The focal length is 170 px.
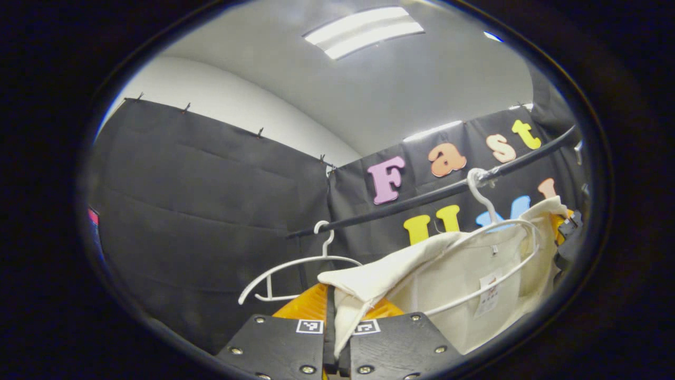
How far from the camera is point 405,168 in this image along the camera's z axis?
1082mm

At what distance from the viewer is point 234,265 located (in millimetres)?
607

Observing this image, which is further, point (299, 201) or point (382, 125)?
point (382, 125)

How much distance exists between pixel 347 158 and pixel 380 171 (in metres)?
1.37

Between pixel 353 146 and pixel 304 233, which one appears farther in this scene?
pixel 353 146

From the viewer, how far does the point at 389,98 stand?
201.6 centimetres

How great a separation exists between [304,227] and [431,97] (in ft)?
8.33

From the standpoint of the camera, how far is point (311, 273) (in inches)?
33.36

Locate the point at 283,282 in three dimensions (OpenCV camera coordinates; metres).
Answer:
(-0.277, 0.527, 0.728)

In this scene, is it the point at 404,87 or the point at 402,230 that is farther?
the point at 404,87

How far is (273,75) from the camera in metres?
1.70

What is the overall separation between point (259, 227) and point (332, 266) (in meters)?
0.52

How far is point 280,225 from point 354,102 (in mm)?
2202

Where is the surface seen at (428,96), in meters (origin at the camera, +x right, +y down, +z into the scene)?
(1.338, -1.584, 1.794)

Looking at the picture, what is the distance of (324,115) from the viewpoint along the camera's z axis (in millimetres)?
2388

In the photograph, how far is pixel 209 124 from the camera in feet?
2.74

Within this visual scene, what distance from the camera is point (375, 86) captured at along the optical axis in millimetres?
1856

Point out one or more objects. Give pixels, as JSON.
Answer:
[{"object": "cream cotton shirt", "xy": [461, 291]}]
